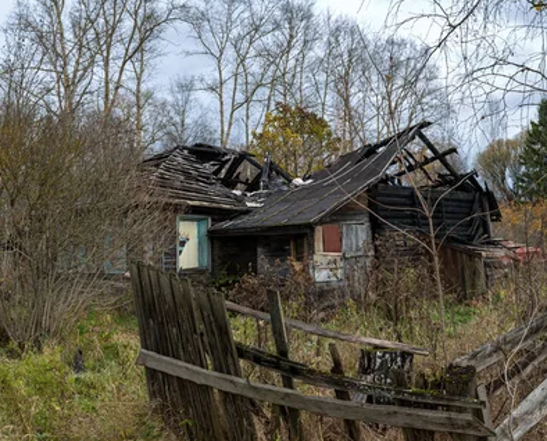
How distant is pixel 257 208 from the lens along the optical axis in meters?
15.1

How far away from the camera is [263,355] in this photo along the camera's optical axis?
11.1 ft

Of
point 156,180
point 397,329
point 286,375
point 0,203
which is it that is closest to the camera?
point 286,375

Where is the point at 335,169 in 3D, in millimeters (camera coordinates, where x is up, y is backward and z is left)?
(1431, -15018, -1749)

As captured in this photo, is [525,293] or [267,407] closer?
[267,407]

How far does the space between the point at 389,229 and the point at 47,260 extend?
9280 millimetres

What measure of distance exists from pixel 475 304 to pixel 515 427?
854 centimetres

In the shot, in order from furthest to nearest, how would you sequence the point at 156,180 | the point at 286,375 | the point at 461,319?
1. the point at 156,180
2. the point at 461,319
3. the point at 286,375

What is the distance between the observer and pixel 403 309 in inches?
293

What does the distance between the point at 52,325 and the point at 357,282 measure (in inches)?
258

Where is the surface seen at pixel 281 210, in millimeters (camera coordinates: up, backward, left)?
(268, -13807, -200)

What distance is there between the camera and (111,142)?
31.7ft

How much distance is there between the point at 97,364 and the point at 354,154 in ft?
32.8

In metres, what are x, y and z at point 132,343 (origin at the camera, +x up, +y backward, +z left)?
(-1.75, -7.55, 2.00)

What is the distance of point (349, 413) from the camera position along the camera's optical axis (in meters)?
3.01

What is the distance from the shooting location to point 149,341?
427 cm

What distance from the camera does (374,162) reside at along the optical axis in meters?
13.7

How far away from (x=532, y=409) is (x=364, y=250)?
10.6m

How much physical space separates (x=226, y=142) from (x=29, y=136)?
64.8 feet

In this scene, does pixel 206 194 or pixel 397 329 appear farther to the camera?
pixel 206 194

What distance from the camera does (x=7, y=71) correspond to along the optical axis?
9.94 m

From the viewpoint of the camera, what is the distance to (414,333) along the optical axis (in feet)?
20.6
